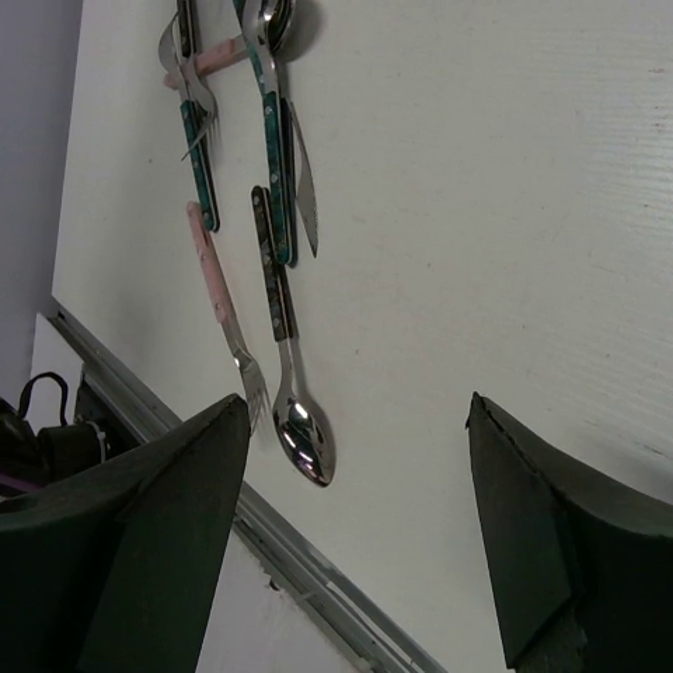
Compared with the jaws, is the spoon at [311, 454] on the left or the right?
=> left
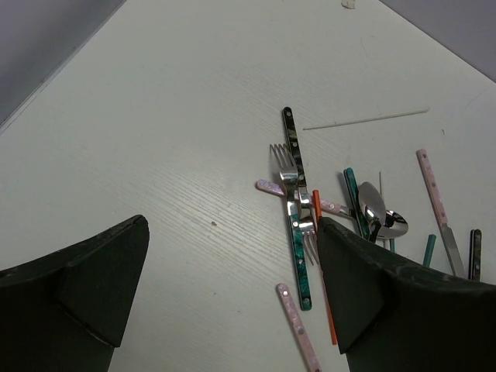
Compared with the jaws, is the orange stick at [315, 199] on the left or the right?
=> right
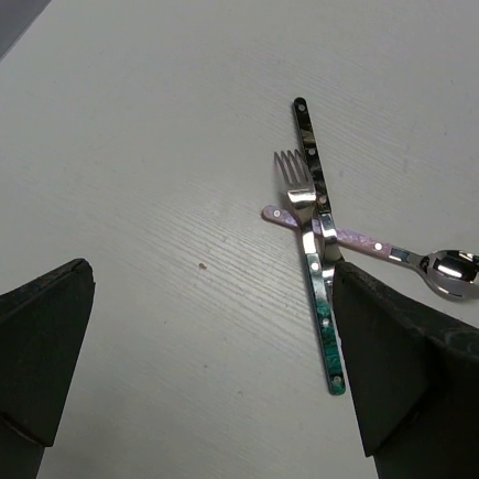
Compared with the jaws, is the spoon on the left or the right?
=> right
